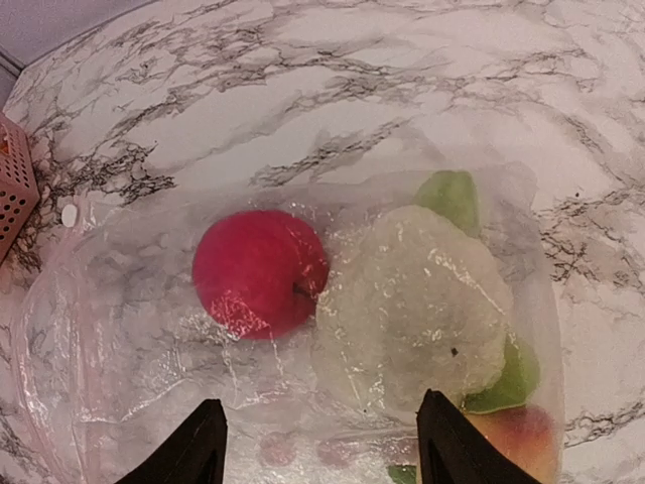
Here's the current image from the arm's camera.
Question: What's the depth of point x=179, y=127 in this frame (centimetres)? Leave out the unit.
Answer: 30.2

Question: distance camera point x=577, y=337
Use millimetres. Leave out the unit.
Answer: 179

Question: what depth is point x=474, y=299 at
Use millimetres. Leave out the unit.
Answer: 145

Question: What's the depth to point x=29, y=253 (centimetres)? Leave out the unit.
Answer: 31.9

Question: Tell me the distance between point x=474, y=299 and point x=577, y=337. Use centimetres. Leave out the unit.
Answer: 11.4

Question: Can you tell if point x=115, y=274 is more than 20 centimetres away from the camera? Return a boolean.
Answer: true

